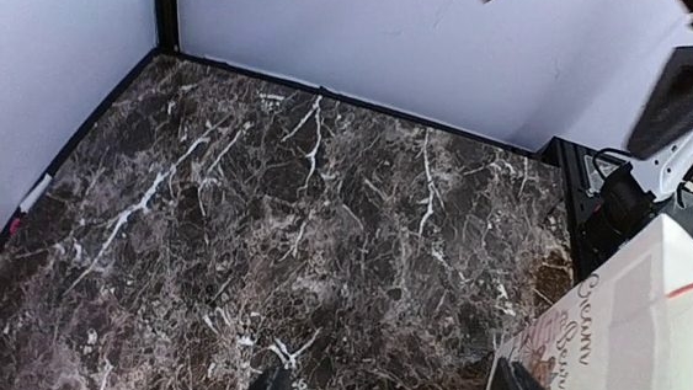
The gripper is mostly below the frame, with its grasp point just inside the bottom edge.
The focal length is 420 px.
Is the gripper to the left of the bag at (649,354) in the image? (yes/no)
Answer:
Yes
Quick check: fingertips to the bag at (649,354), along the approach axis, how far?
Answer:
0.063 meters
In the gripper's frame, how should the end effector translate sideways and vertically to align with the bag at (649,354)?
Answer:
0.143 meters right; 0.083 meters down
